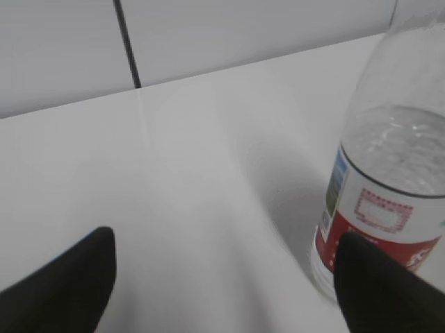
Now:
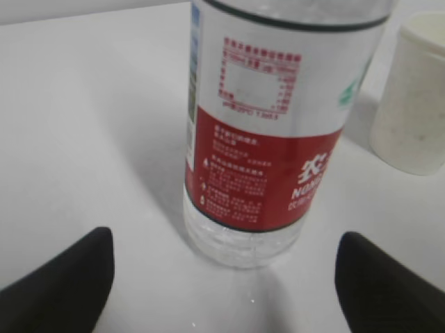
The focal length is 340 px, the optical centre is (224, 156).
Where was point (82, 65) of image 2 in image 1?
[234, 144]
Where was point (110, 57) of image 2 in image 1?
[252, 136]
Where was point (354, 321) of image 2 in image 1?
on the gripper
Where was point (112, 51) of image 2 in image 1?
[254, 130]
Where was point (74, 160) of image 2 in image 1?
[235, 228]
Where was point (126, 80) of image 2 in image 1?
[265, 157]
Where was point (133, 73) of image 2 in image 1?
[270, 150]
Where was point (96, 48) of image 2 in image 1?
[243, 127]
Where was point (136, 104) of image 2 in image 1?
[274, 179]
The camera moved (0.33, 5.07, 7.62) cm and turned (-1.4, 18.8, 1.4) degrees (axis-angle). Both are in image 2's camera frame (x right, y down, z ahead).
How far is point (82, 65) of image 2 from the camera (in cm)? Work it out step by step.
Match in image 1: (234, 144)
Lens distortion: small
Without the rotation = (234, 144) rotated by (1.4, -18.8, -1.4) degrees = (119, 136)
Parallax in y = 136 - 65 = 71 px
Pixels from centre = 136 - 156 = -20 px
Depth = (focal length × move down - pixels from centre × move ahead) / parallax = (340 × 5.07 - (-20) × 7.62) / 71 = (1723.8 - (-152.4)) / 71 = 1876.2 / 71 = 26.4 cm
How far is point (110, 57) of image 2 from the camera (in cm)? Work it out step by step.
Match in image 1: (252, 136)
Lens distortion: small
Without the rotation = (252, 136) rotated by (1.4, -18.8, -1.4) degrees = (138, 128)
Parallax in y = 128 - 57 = 71 px
Pixels from centre = 128 - 156 = -28 px
Depth = (focal length × move down - pixels from centre × move ahead) / parallax = (340 × 5.07 - (-28) × 7.62) / 71 = (1723.8 - (-213.36)) / 71 = 1937.16 / 71 = 27.3 cm
